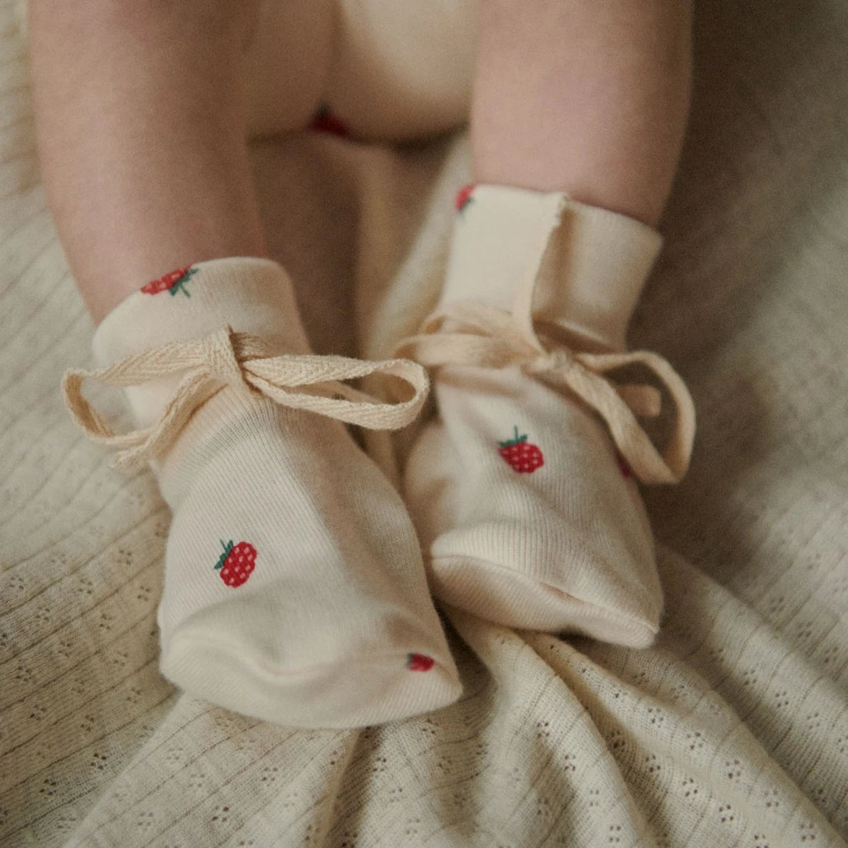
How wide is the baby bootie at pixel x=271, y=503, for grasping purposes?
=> Approx. 6.1 centimetres
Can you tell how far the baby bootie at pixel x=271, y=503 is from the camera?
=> Approx. 26.8 centimetres
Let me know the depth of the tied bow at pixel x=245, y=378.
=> Approx. 28.0 centimetres
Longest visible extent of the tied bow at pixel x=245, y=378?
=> Approx. 7.8 centimetres
